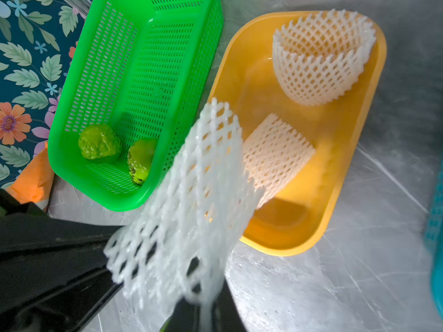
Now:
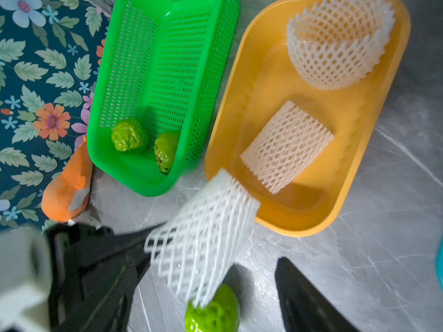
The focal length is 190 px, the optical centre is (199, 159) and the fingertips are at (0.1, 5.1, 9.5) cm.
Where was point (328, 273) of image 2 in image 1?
[312, 295]
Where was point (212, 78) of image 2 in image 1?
[195, 86]
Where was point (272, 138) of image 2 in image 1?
[255, 150]
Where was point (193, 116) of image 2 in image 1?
[172, 124]
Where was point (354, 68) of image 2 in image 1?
[336, 83]
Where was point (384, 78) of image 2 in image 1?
[365, 94]
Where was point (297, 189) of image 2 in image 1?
[280, 204]
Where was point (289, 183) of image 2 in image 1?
[272, 197]
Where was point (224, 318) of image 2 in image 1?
out of view
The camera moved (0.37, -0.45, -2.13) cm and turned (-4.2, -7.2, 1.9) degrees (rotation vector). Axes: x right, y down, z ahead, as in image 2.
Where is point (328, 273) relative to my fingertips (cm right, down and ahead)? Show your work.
In image 1: (312, 295)
Lens distortion: small
With the camera's turn undone = (312, 295) rotated by (4.2, 7.2, -1.9) degrees = (345, 281)
Shift in x = 345 − 328 = 17 px
Pixels from centre = 345 − 199 = 146 px
Depth = (focal length × move right − pixels from centre × move ahead) / shift = (190 × 0.37 − 146 × (-2.13)) / 17 = (70.3 − (-310.98)) / 17 = 381.28 / 17 = 22.4 cm
Right of the camera ≈ 15.2 cm
Down from the camera ≈ 12.6 cm
From the fingertips = (right, down, depth) − fingertips = (15.2, 12.6, 22.4) − (0.1, 5.1, 9.5) = (15.1, 7.5, 12.9) cm
Between the fingers? no
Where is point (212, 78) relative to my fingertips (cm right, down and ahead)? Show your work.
In image 1: (195, 86)
Lens distortion: small
With the camera's turn undone = (195, 86) rotated by (4.2, 7.2, -1.9) degrees = (216, 69)
Shift in y = 69 − 78 = -9 px, too small to triangulate
Depth by eye ≈ 29.7 cm
Right of the camera ≈ 2.1 cm
Down from the camera ≈ -11.9 cm
From the fingertips = (right, down, depth) − fingertips = (2.1, -11.9, 29.7) − (0.1, 5.1, 9.5) = (2.0, -17.0, 20.2) cm
Between the fingers? no
